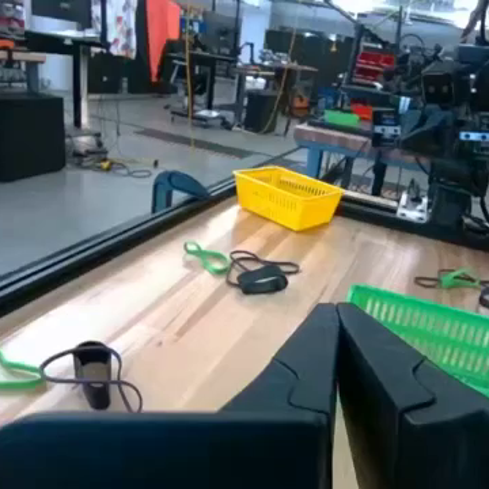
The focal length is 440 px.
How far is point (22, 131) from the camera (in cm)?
314.0
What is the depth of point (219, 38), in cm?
492.9
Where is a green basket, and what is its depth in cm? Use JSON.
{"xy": [476, 345], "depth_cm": 38.4}
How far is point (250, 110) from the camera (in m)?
5.650
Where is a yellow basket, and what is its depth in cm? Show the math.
Position in the image: (283, 196)
Edge pixels: (235, 179), (331, 214)
Size in the image = √((331 - 235)² + (214 - 179)²) = 102 px
Actual size ≈ 16.1 cm
Distance from the camera = focal length · actual size / size in the image = 440 · 16.1 / 102 = 69.5 cm
